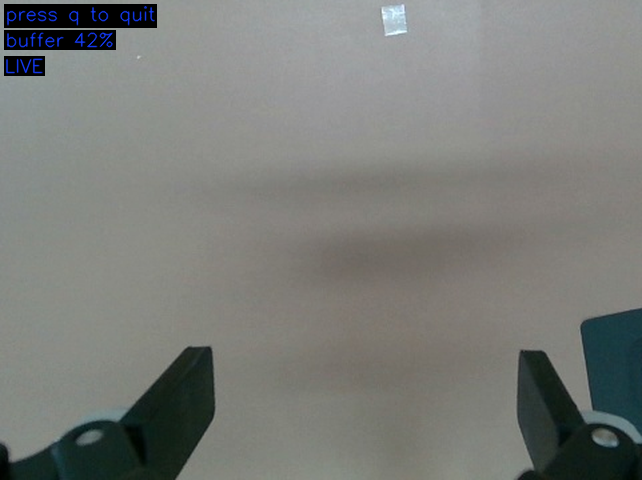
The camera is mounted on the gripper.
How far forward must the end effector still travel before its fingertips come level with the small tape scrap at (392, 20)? 15.8 inches.
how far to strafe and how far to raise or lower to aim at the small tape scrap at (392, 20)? Right: 0.1 inches, up: 7.2 inches.
